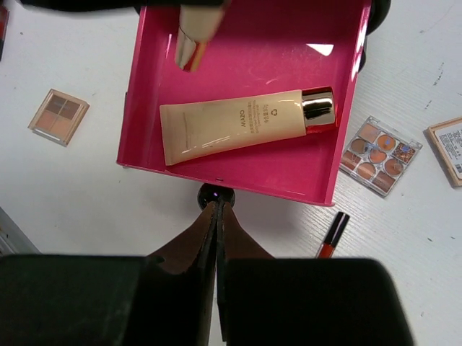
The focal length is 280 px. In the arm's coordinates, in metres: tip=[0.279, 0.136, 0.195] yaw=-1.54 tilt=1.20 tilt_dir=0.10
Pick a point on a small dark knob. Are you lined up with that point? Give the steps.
Small dark knob: pixel (217, 193)
Going straight down, the gripper lands at: (251, 239)
Error right in the image ≈ -0.014 m
Error up in the image ≈ 0.024 m
Image right, in the arm's axes = (cos(yaw), sin(yaw)) = (cos(-1.54), sin(-1.54)) = (0.031, -1.000)
Image up, in the arm's axes = (-sin(yaw), cos(yaw)) = (1.000, 0.031)
Move = error right × image right + error up × image up = -0.014 × (0.031, -1.000) + 0.024 × (1.000, 0.031) = (0.024, 0.015) m
Target = tip + move = (0.279, 0.136) + (0.024, 0.015) = (0.303, 0.151) m
Distance to move = √(0.024² + 0.015²) = 0.028 m
Lined up (within 0.02 m)? 0.028 ≥ 0.02, so no
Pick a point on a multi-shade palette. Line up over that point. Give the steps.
Multi-shade palette: pixel (380, 156)
Going straight down, the gripper lands at: (251, 239)
Error right in the image ≈ 0.148 m
Error up in the image ≈ 0.088 m
Image right, in the arm's axes = (cos(yaw), sin(yaw)) = (cos(-1.54), sin(-1.54)) = (0.031, -1.000)
Image up, in the arm's axes = (-sin(yaw), cos(yaw)) = (1.000, 0.031)
Move = error right × image right + error up × image up = 0.148 × (0.031, -1.000) + 0.088 × (1.000, 0.031) = (0.093, -0.145) m
Target = tip + move = (0.279, 0.136) + (0.093, -0.145) = (0.372, -0.009) m
Distance to move = √(0.093² + (-0.145)²) = 0.172 m
Lined up before moving (within 0.02 m)? 0.172 ≥ 0.02, so no
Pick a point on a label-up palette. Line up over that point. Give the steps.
Label-up palette: pixel (447, 148)
Going straight down, the gripper lands at: (251, 239)
Error right in the image ≈ 0.215 m
Error up in the image ≈ 0.093 m
Image right, in the arm's axes = (cos(yaw), sin(yaw)) = (cos(-1.54), sin(-1.54)) = (0.031, -1.000)
Image up, in the arm's axes = (-sin(yaw), cos(yaw)) = (1.000, 0.031)
Move = error right × image right + error up × image up = 0.215 × (0.031, -1.000) + 0.093 × (1.000, 0.031) = (0.100, -0.212) m
Target = tip + move = (0.279, 0.136) + (0.100, -0.212) = (0.379, -0.076) m
Distance to move = √(0.100² + (-0.212)²) = 0.234 m
Lined up before moving (within 0.02 m)? 0.234 ≥ 0.02, so no
